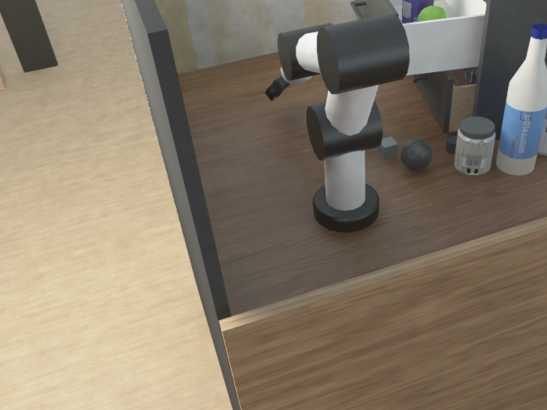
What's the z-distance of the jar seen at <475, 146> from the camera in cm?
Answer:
113.6 centimeters.
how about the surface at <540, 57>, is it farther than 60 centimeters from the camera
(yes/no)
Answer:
Yes.
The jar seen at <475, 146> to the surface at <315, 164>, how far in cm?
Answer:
33.8 centimeters.
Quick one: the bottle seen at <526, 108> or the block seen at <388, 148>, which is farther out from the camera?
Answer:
The block.
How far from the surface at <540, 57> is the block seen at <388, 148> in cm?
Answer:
34.9 centimeters.
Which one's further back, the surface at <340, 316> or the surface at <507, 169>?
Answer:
The surface at <507, 169>.
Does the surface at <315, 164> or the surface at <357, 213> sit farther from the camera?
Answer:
The surface at <315, 164>.
